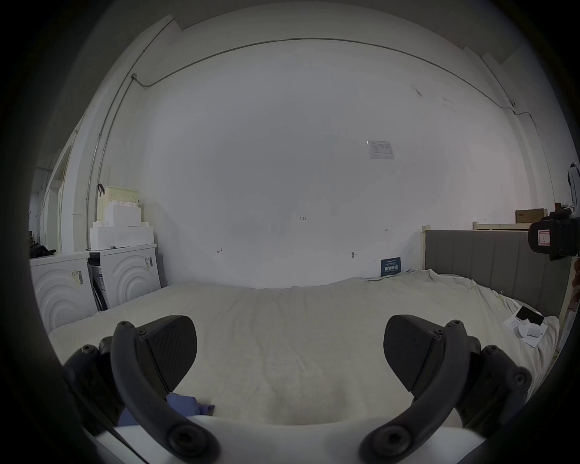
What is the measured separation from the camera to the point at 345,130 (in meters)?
1.154

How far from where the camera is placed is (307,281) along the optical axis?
1.192m

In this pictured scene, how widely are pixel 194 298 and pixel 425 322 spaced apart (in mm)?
1103

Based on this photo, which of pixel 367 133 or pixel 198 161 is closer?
pixel 367 133

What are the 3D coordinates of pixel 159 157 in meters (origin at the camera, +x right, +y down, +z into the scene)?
(-1.304, -0.749, 1.263)

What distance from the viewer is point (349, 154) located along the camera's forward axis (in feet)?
3.804

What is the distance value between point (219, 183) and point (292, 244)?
2.391 feet

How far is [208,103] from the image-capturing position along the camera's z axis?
1209 millimetres

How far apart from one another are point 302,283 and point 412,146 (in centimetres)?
147.9

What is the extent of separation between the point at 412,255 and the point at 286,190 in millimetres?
1117

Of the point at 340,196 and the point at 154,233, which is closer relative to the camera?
the point at 340,196

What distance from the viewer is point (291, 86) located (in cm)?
115.9

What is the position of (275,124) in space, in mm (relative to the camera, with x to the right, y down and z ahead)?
(-123, -858, 1184)

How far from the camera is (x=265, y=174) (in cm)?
120.1

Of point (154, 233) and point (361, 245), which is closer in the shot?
point (361, 245)

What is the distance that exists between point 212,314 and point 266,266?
569mm

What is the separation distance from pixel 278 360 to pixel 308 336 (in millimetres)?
158

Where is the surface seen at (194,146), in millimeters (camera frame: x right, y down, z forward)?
(-842, -753, 1232)

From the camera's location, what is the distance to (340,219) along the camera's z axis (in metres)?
1.176

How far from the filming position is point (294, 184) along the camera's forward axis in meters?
1.191

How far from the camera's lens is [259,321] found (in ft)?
2.150
